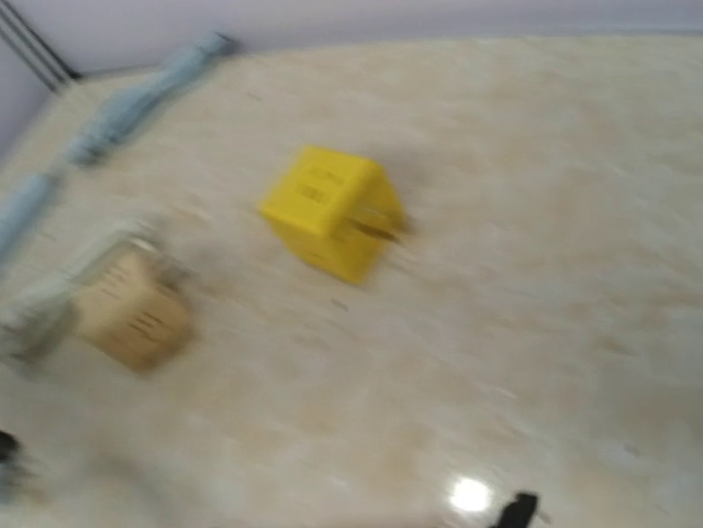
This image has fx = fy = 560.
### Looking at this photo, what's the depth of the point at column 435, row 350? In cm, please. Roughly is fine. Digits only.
31

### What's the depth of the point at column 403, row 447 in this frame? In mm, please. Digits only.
284

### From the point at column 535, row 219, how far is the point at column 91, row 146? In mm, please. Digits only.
471

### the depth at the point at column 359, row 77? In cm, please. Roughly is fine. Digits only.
48

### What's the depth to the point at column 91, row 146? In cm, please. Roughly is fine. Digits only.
57

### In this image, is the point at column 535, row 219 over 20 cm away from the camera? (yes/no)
Yes

